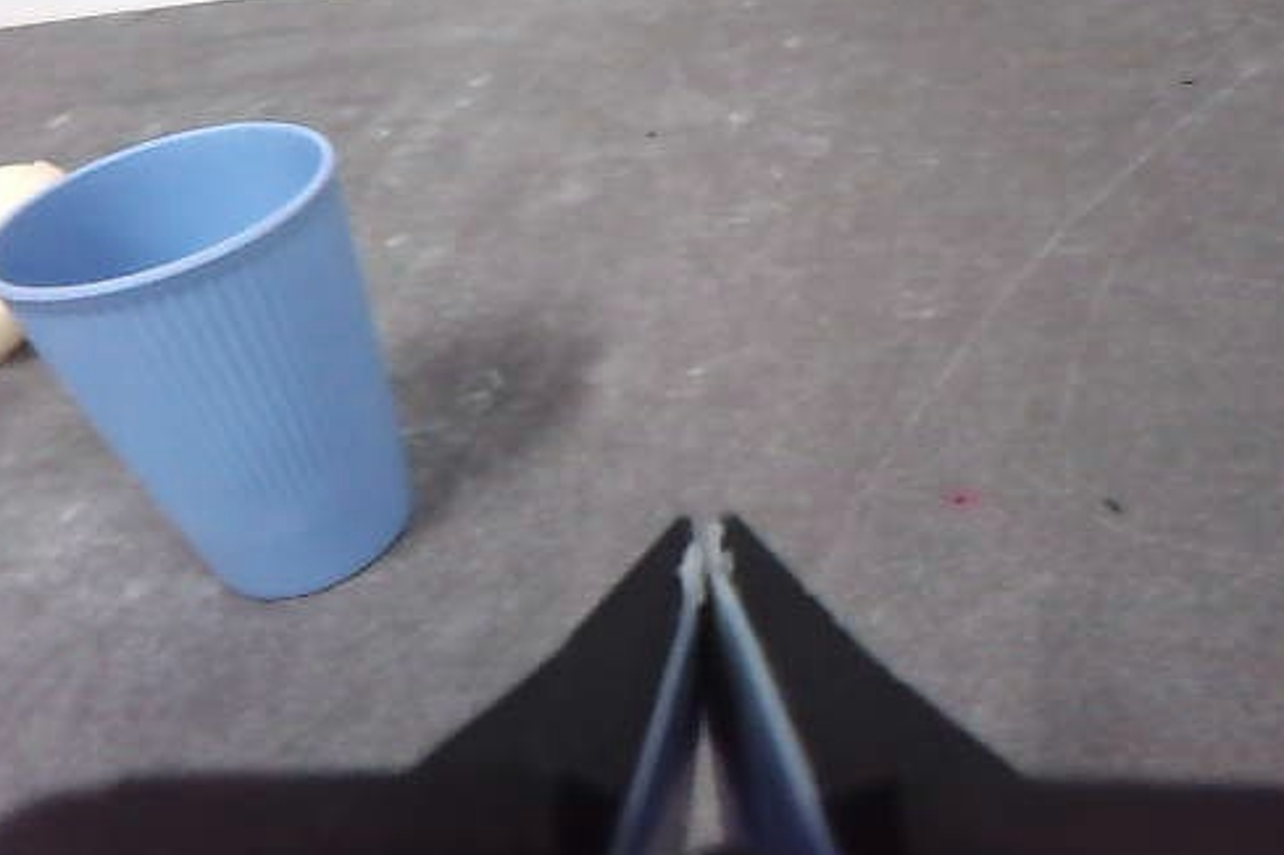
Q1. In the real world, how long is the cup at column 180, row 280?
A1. The span of the cup at column 180, row 280 along its longest direction is 4.8in.

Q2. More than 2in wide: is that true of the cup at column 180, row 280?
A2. yes

